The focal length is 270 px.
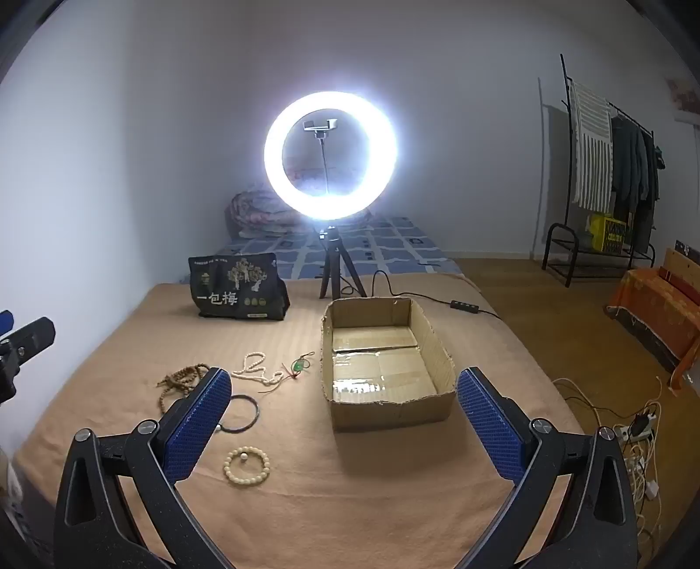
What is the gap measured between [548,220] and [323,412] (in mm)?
2293

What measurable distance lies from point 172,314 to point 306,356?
1.338ft

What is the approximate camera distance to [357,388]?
0.383 m

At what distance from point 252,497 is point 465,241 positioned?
196.7cm

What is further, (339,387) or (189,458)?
(339,387)

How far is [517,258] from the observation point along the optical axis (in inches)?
72.81

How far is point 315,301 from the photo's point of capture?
651mm

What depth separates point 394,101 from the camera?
138.9 cm

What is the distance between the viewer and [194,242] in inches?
38.14

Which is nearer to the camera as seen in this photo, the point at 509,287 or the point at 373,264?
the point at 373,264

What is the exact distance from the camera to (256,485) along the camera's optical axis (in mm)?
239

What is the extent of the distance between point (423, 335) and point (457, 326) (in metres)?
0.128

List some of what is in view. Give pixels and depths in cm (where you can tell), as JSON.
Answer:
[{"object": "cable", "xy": [437, 300]}, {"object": "clothes rack", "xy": [613, 174]}, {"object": "box", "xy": [393, 407], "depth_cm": 28.4}, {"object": "bracelet", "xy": [246, 465]}]

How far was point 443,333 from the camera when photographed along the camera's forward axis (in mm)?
504

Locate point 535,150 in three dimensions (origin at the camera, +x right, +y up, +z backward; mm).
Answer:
(1457, 1067, -1460)

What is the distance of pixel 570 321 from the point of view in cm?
102.5

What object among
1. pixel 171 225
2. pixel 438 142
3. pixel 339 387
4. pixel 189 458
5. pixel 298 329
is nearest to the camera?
pixel 189 458

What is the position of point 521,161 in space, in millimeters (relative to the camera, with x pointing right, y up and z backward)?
(1318, 960, -1515)
